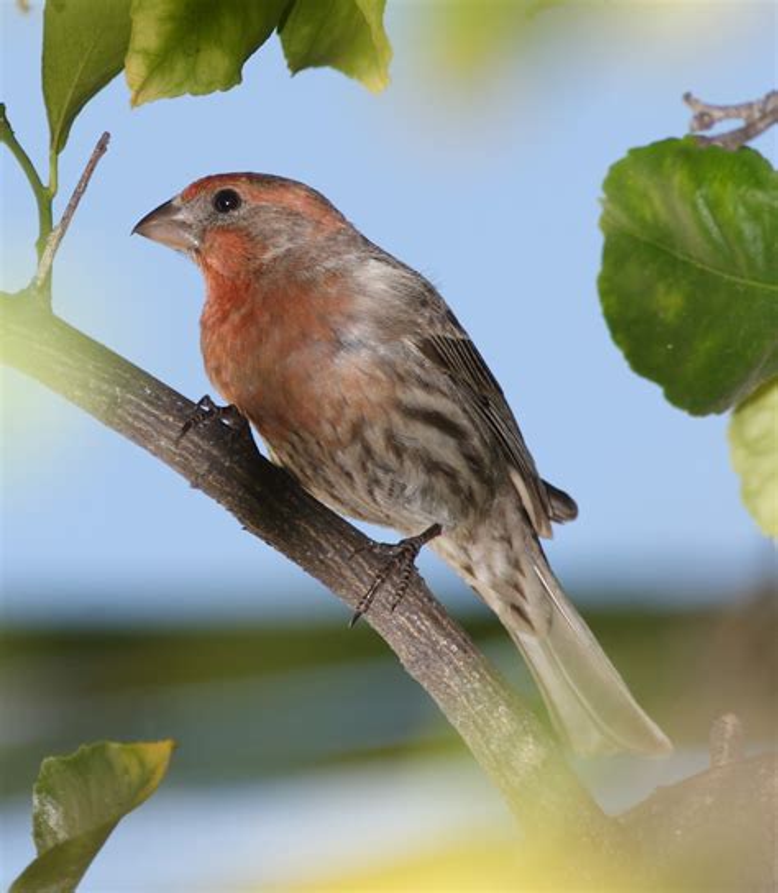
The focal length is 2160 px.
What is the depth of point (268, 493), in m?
0.29
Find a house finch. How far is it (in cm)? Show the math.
Position in the image: (391, 416)
Endpoints: (204, 179), (657, 751)
Apparent size = sqrt((657 - 204)^2 + (751 - 179)^2) = 730 px
Actual size: about 12.5 cm
Distance from the camera = focal length * actual size / apparent size = 2160 * 12.5 / 730 = 37.0 cm
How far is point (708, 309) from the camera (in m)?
0.25
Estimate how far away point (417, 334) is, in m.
0.37
